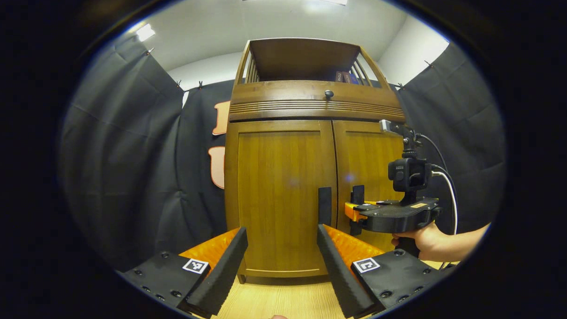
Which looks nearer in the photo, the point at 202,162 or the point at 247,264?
the point at 247,264

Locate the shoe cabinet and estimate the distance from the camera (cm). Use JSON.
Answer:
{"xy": [310, 177], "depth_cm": 37.2}

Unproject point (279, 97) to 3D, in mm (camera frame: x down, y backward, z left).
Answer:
(-210, -414, 13)

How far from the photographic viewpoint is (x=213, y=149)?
1015 mm

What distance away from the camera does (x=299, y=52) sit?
636 millimetres

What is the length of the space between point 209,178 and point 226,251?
3.537 feet

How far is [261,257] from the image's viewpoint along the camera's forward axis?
34.2cm

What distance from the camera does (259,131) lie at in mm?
390

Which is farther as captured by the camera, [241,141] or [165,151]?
[165,151]

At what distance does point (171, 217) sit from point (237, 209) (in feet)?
2.788

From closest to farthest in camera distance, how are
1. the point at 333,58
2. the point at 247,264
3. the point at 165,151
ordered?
the point at 247,264 → the point at 333,58 → the point at 165,151

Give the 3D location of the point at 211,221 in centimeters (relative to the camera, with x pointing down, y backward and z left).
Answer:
(57.9, -102.7, 59.1)

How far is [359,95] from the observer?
1.334 feet

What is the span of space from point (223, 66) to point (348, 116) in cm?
160.1

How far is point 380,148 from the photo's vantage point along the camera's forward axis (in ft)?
1.221

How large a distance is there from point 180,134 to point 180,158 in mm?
232

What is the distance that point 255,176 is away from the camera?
1.216 feet

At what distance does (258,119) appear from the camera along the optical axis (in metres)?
0.402
